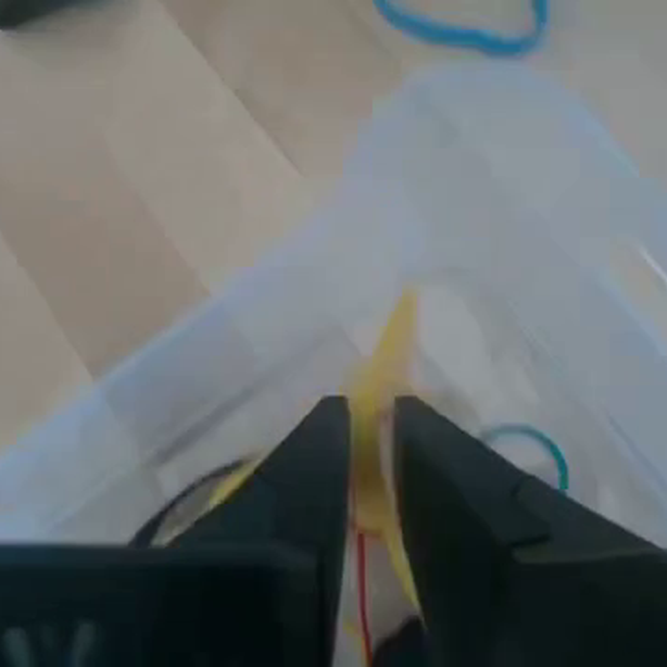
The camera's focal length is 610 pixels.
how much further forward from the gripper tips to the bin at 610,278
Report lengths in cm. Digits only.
7.0

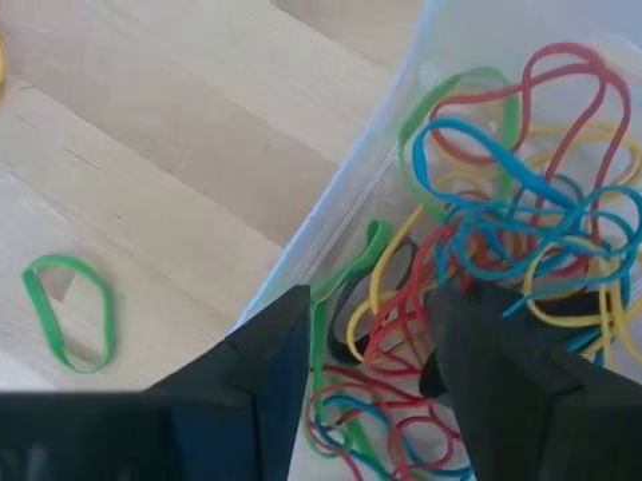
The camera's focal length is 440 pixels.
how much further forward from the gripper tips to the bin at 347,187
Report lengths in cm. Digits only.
10.0

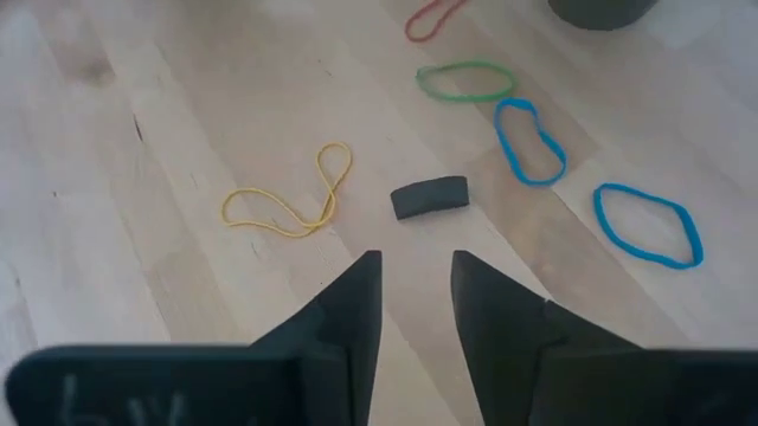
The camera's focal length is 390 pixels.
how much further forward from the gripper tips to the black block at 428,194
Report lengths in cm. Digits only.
15.4

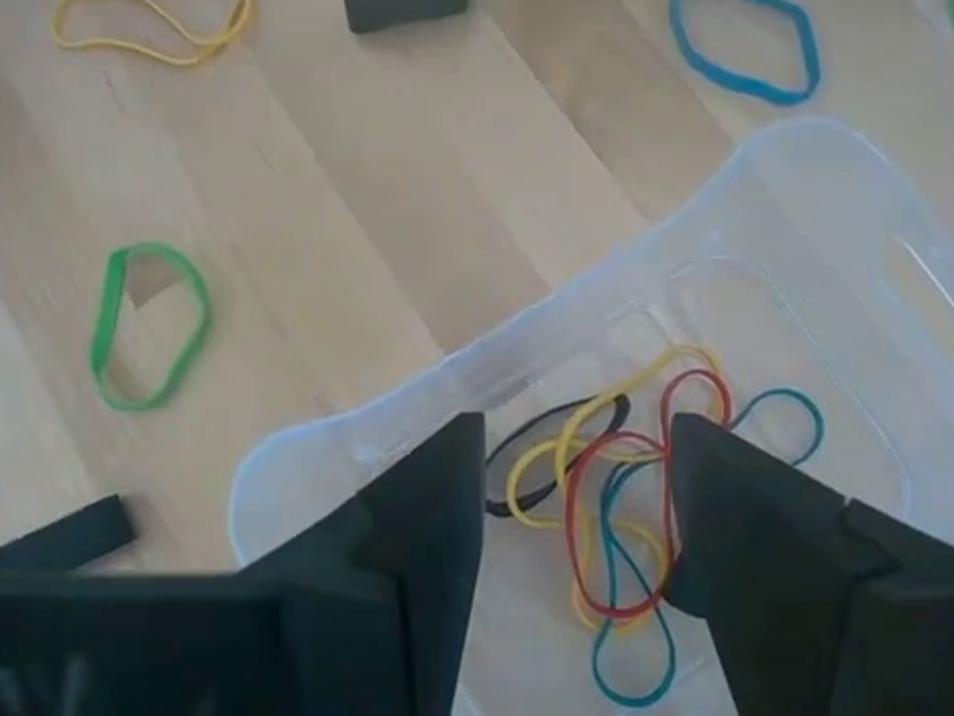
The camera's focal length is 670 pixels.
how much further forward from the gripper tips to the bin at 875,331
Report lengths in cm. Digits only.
13.4

